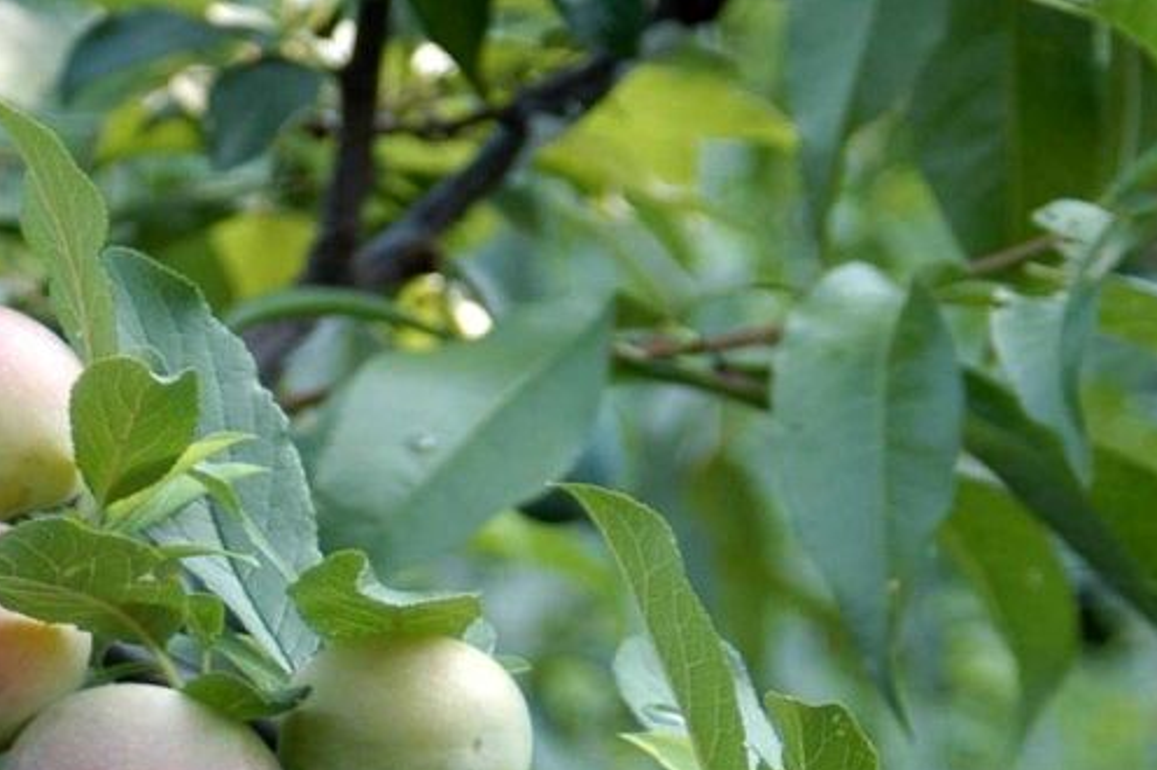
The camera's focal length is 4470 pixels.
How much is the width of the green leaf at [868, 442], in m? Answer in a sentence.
The true width of the green leaf at [868, 442] is 0.037 m.

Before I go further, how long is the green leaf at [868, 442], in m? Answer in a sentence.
The object referred to as the green leaf at [868, 442] is roughly 0.089 m long.

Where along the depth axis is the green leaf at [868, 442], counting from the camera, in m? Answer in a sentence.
By my estimate, the green leaf at [868, 442] is 0.914 m from the camera.

